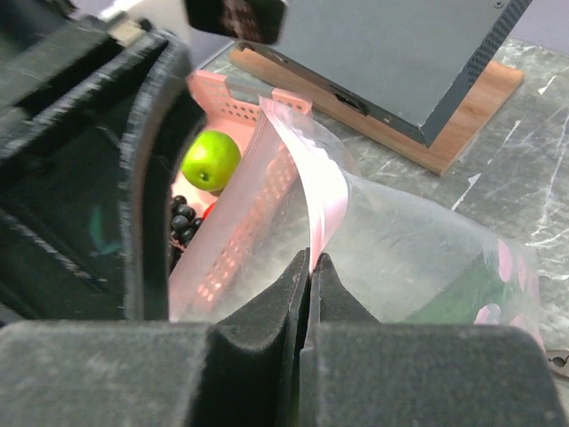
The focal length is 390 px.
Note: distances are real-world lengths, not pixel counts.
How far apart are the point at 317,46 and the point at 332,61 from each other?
0.77 inches

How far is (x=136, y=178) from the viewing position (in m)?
0.137

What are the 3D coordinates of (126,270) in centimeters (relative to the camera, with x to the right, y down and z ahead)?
(-5.4, 2.0, 14.0)

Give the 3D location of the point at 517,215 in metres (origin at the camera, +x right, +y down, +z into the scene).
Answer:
(0.278, 0.003, 0.430)

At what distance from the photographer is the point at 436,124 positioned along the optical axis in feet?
0.870

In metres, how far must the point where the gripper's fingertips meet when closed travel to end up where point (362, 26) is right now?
0.213

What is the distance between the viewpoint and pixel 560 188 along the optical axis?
1.425ft

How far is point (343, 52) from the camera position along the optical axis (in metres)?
0.286

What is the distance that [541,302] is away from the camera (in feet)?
1.226

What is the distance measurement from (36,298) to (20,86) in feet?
0.219

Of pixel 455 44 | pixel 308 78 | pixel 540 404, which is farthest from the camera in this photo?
pixel 308 78

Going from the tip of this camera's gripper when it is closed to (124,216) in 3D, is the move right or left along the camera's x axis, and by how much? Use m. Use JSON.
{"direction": "left", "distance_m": 0.065}

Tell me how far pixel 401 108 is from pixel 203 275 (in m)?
0.287

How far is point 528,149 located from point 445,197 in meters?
0.134

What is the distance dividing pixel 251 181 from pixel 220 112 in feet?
0.577

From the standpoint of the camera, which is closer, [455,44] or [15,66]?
[15,66]

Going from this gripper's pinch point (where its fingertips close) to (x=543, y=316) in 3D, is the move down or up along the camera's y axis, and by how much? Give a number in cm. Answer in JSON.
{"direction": "down", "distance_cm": 8.8}

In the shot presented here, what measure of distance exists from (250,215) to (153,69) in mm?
334

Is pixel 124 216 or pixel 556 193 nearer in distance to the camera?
pixel 124 216

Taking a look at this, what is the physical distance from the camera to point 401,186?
1.595 feet

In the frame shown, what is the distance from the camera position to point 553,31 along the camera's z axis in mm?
536

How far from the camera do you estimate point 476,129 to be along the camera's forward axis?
493mm

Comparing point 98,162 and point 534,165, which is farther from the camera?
point 534,165

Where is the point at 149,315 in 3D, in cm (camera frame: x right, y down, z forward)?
(-5.1, 3.9, 15.5)

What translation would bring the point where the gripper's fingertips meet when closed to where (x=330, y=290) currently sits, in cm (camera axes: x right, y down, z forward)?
(0.1, 0.2, -4.8)

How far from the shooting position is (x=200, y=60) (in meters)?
0.761

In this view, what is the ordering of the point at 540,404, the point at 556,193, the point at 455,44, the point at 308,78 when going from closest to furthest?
the point at 540,404 → the point at 455,44 → the point at 308,78 → the point at 556,193
